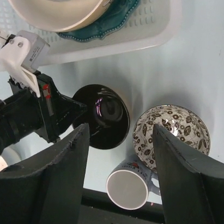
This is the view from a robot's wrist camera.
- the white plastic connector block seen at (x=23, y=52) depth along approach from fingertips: 117 mm
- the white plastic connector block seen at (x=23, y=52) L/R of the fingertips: left
